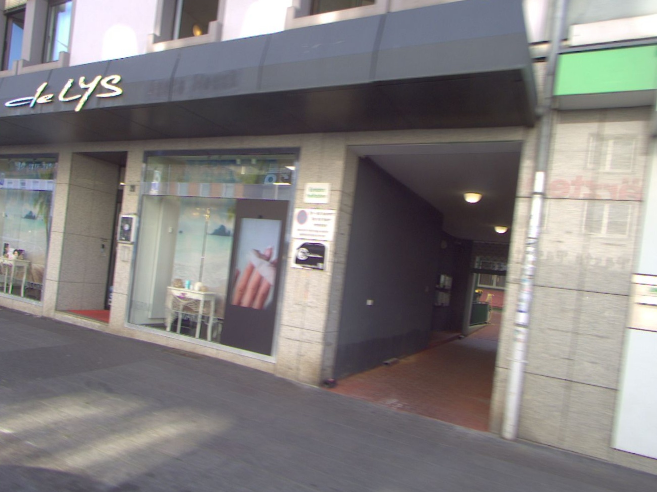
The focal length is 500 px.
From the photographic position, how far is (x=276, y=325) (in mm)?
6507

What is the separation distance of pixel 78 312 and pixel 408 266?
20.6 feet

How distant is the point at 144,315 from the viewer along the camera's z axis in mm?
8117

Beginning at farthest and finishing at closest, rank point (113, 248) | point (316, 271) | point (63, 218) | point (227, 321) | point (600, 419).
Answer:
point (113, 248) → point (63, 218) → point (227, 321) → point (316, 271) → point (600, 419)

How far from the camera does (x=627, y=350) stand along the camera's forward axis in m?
4.96

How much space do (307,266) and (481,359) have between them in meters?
6.27

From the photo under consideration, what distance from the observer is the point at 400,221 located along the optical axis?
871cm

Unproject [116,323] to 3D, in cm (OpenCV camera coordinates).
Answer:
(-349, 122, 781)

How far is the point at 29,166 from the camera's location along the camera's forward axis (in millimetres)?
10119

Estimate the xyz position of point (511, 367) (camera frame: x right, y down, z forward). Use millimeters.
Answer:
(1874, 1210, 5272)

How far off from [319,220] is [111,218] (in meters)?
5.31

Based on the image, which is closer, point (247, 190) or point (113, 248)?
point (247, 190)

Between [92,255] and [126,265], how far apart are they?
188 cm

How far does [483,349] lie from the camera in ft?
43.3

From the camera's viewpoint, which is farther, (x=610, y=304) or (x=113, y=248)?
(x=113, y=248)

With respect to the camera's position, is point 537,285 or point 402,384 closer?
point 537,285

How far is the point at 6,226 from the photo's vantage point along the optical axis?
10.3m

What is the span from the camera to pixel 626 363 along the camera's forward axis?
495 cm

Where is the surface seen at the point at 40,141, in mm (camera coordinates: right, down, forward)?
(-5338, -1879, 8824)

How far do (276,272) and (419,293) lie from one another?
443 centimetres

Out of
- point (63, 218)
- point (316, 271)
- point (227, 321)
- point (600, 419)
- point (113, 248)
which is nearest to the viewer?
point (600, 419)

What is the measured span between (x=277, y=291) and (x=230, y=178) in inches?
86.8

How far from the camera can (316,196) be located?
642 cm
